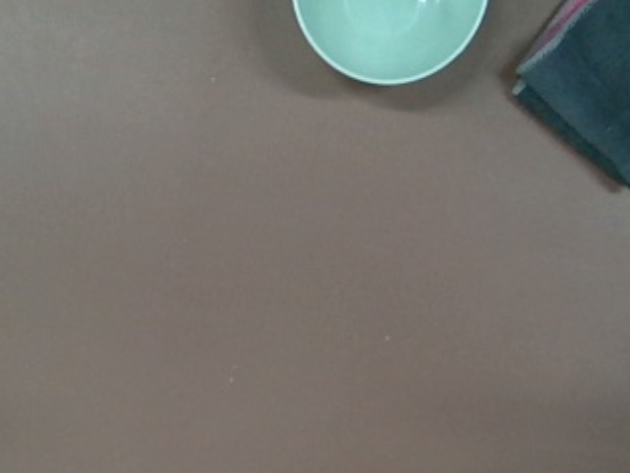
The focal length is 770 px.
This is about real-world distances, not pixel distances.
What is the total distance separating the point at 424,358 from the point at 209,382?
15.8 cm

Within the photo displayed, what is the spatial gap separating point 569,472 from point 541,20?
12.67 inches

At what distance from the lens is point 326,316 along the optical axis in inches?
21.81

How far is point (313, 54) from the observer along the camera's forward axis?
1.781 ft

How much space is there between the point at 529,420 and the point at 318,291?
18.3cm

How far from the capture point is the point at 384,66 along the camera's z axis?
0.52 metres

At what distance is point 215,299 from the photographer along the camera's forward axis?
55.2cm

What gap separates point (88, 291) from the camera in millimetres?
550

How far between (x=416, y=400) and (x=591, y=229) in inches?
6.80

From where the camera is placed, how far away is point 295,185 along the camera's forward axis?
21.56 inches

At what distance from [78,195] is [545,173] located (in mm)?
327

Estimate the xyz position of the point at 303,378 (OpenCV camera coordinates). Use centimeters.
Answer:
(-0.9, 10.4, 55.6)

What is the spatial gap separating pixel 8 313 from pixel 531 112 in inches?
15.63

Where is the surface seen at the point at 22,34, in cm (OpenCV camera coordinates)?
(-20.0, -13.7, 53.9)

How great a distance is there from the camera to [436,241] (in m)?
0.55

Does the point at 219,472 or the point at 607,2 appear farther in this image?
the point at 219,472

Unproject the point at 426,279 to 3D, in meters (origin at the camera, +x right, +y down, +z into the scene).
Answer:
(0.079, 0.032, 0.553)

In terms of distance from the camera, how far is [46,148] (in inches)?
21.41

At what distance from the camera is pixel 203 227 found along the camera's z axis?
1.800ft
